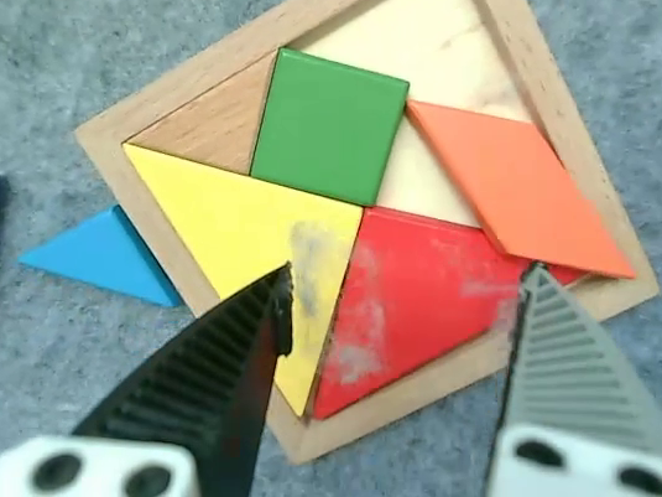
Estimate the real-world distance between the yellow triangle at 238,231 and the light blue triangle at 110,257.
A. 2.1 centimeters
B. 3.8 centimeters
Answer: B
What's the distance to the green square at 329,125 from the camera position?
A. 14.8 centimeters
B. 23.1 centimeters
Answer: A
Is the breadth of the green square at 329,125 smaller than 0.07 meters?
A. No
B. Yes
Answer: B
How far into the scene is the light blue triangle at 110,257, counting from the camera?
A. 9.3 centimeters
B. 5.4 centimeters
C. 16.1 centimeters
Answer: C
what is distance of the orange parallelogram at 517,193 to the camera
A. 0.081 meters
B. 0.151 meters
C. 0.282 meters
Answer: B
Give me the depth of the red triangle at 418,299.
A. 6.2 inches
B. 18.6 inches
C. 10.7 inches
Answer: A
